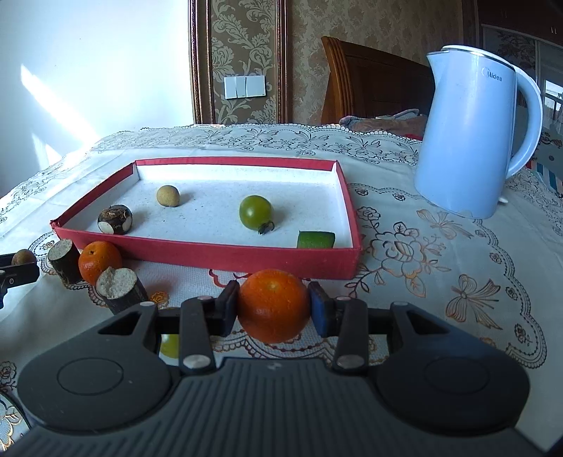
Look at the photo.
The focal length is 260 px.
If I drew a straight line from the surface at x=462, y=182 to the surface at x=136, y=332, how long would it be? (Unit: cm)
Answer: About 37.3 cm, straight-line.
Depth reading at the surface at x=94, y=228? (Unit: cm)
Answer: About 27.0 cm from the camera.
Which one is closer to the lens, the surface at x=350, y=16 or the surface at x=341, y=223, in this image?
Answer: I'd say the surface at x=341, y=223.
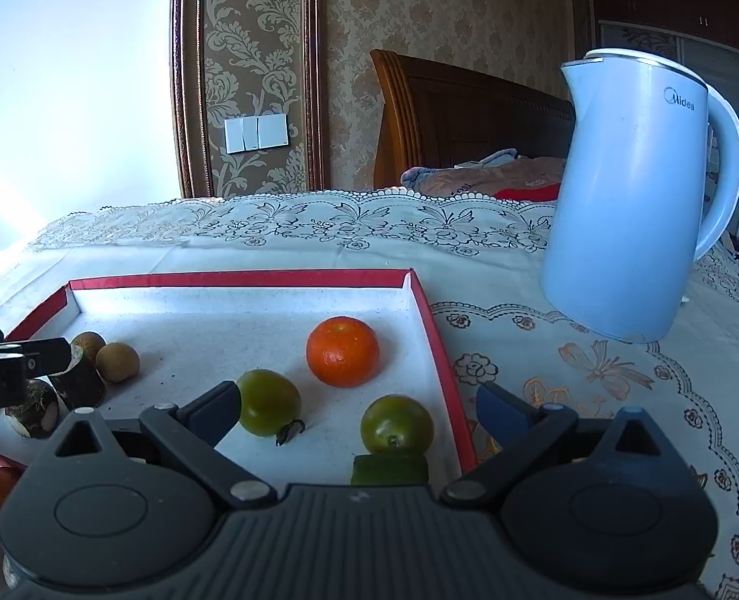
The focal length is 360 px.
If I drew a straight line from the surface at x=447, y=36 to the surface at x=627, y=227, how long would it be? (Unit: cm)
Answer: About 137.5 cm, straight-line.
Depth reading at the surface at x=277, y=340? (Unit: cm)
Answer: About 24.8 cm from the camera.
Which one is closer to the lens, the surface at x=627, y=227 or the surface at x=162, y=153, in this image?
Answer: I'd say the surface at x=627, y=227.
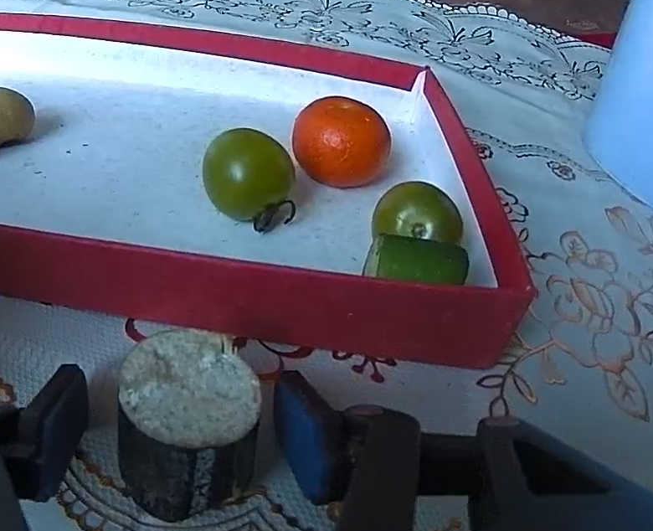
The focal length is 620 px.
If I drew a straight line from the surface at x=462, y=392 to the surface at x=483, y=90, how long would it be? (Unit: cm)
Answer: About 28.4 cm, straight-line.
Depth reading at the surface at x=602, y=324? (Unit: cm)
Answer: About 23.7 cm from the camera.
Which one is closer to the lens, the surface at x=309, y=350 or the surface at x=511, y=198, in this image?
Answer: I'd say the surface at x=309, y=350.
